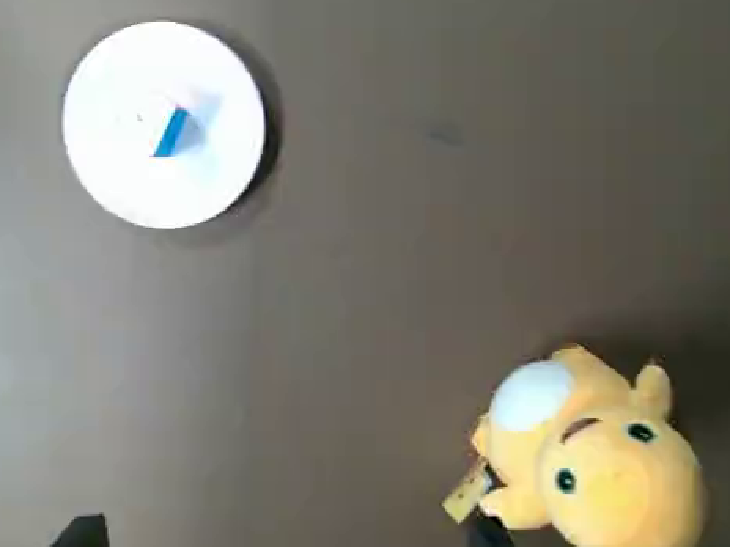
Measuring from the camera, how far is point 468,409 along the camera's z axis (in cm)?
61.5

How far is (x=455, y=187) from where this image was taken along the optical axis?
23.20 inches

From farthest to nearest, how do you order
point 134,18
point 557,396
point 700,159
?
point 700,159 → point 134,18 → point 557,396

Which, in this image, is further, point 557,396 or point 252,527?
point 252,527

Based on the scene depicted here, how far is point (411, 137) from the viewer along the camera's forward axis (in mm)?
582

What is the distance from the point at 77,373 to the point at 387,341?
12.33 inches

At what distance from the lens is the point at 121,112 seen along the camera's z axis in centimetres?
51.6

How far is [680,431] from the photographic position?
628 millimetres

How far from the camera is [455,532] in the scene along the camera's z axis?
24.78 inches

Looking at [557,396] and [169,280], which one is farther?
[169,280]

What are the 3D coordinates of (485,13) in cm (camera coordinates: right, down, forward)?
(10.8, -23.6, 57.3)

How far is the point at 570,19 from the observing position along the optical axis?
1.895 ft

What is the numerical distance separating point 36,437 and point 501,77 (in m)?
0.580

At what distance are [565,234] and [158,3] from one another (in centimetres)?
43.7

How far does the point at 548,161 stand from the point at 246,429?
395 mm

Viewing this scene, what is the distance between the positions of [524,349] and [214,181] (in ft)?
1.121

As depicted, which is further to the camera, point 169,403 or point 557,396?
point 169,403

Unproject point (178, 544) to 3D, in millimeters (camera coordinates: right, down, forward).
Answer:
(-197, 287, 616)

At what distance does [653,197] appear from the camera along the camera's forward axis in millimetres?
600

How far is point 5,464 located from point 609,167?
2.210 feet

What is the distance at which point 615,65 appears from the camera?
0.584 m

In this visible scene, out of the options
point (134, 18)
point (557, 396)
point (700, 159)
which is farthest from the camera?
point (700, 159)

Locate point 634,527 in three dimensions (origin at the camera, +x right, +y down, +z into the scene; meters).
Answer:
(0.176, 0.166, 0.397)
